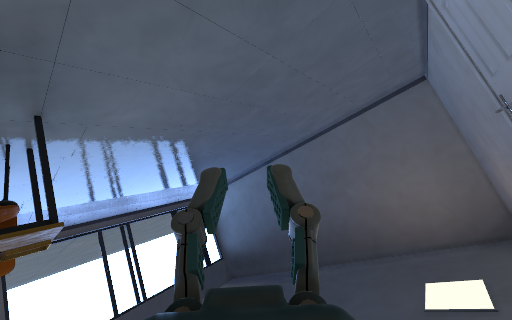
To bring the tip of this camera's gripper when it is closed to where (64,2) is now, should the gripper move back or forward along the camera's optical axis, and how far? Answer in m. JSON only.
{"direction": "forward", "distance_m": 0.780}

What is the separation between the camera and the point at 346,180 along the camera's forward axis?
4437mm

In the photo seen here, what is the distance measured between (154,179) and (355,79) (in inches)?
130.81

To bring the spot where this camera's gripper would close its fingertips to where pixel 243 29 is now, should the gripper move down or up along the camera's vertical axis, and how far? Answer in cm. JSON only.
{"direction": "up", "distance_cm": 82.8}

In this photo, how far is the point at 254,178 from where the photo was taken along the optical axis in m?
5.91

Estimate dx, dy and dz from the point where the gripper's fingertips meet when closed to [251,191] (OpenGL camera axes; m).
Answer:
(-0.118, -0.848, -5.880)

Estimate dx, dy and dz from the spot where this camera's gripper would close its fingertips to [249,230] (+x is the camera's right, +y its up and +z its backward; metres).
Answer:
(-0.177, -1.956, -6.003)

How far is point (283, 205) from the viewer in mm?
97

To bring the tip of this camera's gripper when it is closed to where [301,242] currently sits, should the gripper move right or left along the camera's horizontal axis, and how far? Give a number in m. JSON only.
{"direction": "right", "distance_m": 0.022}

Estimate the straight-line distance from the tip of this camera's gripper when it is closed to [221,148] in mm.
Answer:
3291

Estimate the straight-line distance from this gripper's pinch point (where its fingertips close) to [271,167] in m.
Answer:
0.02

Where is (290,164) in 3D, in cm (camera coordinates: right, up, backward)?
(82.1, -10.7, -520.8)

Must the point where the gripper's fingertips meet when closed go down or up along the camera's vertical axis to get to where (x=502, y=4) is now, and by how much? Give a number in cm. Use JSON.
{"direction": "up", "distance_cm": 64.7}

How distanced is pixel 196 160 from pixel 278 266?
3.75 m

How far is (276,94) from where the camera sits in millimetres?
2341

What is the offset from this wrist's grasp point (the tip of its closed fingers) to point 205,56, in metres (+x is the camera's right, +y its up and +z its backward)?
(-0.332, 0.706, -1.341)

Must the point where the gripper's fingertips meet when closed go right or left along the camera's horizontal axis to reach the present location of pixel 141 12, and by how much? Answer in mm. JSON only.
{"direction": "left", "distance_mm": 542}

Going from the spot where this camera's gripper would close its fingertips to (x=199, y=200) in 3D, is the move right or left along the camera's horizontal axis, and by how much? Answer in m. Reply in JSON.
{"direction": "left", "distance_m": 0.021}

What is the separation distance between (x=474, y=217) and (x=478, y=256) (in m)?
0.61

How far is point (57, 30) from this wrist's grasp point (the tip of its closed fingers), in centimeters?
138.2
